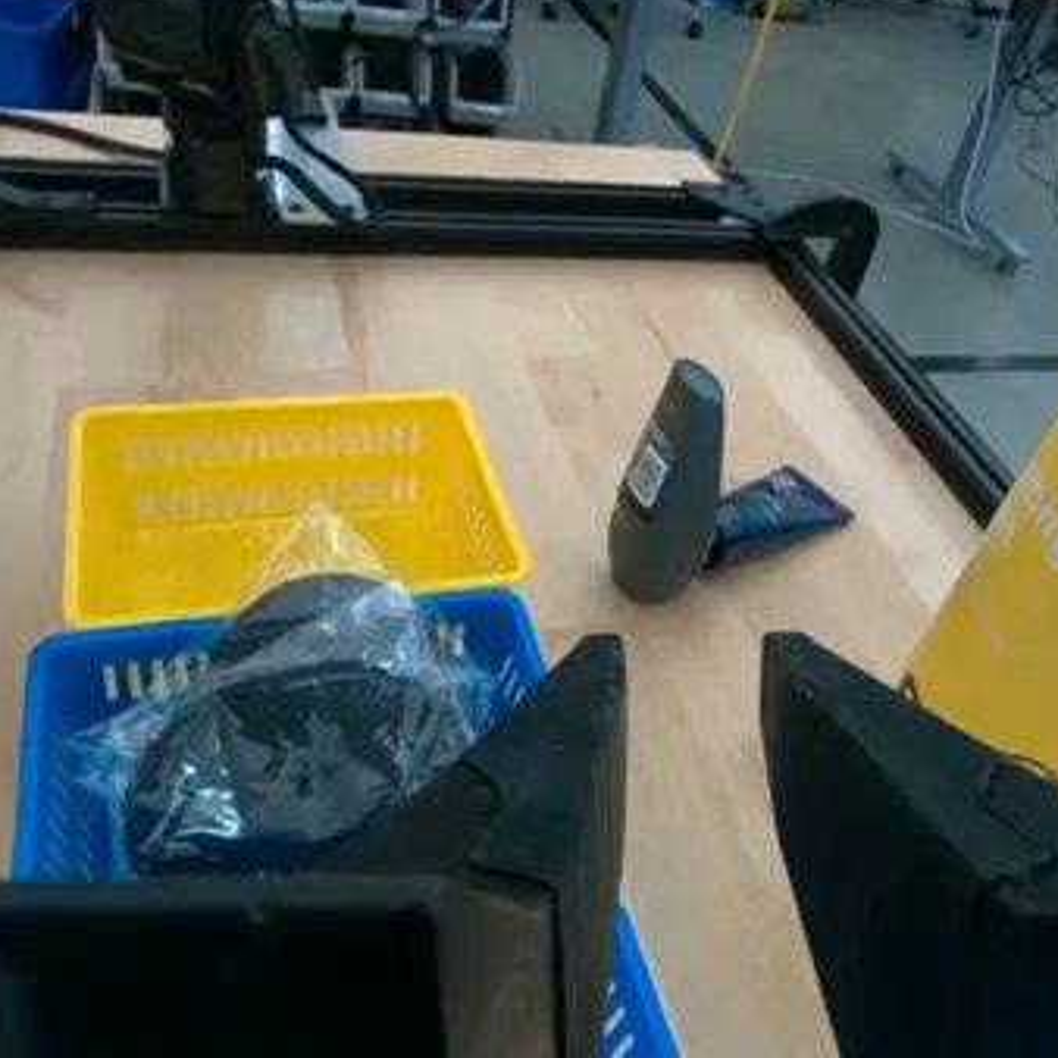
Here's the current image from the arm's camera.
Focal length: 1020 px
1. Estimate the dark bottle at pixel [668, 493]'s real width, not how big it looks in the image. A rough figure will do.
Somewhere near 38 millimetres.
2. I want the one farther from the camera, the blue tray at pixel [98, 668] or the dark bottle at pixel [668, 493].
My answer is the dark bottle.
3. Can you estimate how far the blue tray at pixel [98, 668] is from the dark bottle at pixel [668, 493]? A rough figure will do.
Best guess: 209 millimetres.
